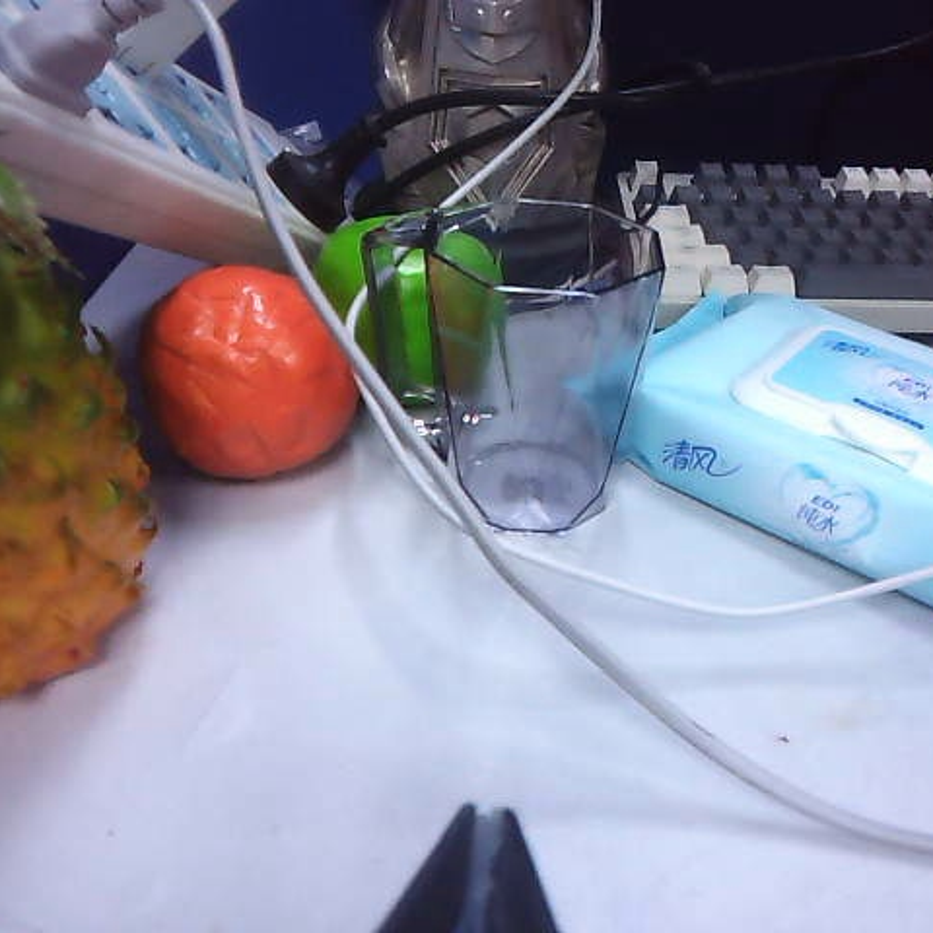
**Question:** Would the gripper still be short of the green ball after advancing 0.1 m in the direction it points? Reply YES or NO.
**Answer:** YES

**Question:** How far sideways must you move the gripper to be aligned with the orange? Reply in plain English.
**Answer:** Compared with the fingertips, the orange sits off to the side by 0.104 m to the left.

**Question:** If we only count the gripper's forward direction, how far is the orange from the fingertips? Reply in plain English.
**Answer:** The approach depth from the fingertips to the orange is about 0.218 m.

**Question:** Is 0.1 m more than the distance from the fingertips to the pineapple? Reply YES or NO.
**Answer:** NO

**Question:** How far is the green ball laterally from where the fingertips are? Reply in plain English.
**Answer:** The lateral move that lines the hand up with the green ball is 0.061 m to the left.

